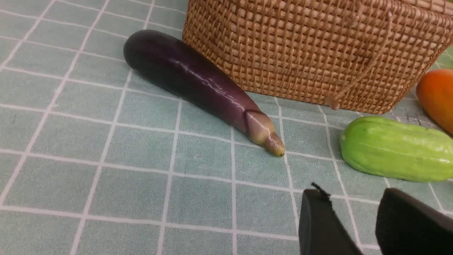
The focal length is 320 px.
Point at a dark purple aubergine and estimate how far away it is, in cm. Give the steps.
Position in the image: (198, 81)
Endpoints: (128, 38), (274, 125)
Apparent size = √((274 - 128)² + (125 - 38)²) = 170 px
Physical size ≈ 15.0 cm
Depth = focal length × physical size / apparent size = 320 × 15.0 / 170 = 28.2 cm
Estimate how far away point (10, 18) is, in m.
0.31
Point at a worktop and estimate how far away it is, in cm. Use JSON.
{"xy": [106, 198], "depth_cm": 21.3}
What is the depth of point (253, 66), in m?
0.30
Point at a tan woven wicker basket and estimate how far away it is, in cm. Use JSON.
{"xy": [300, 53], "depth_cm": 28.6}
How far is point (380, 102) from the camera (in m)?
0.33
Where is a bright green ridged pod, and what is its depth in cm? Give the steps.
Position in the image: (396, 152)
Endpoints: (392, 178), (403, 123)
Apparent size = √((403 - 392)² + (178 - 123)²) = 56 px
Physical size ≈ 5.0 cm
Depth = focal length × physical size / apparent size = 320 × 5.0 / 56 = 28.6 cm
